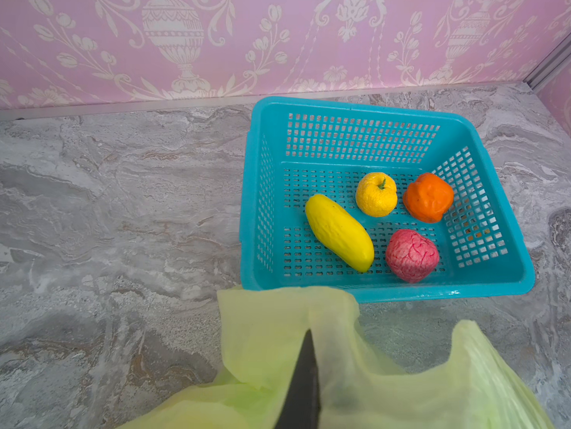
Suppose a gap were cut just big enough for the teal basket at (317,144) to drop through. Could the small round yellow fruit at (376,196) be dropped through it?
yes

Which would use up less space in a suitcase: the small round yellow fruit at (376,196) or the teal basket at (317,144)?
the small round yellow fruit

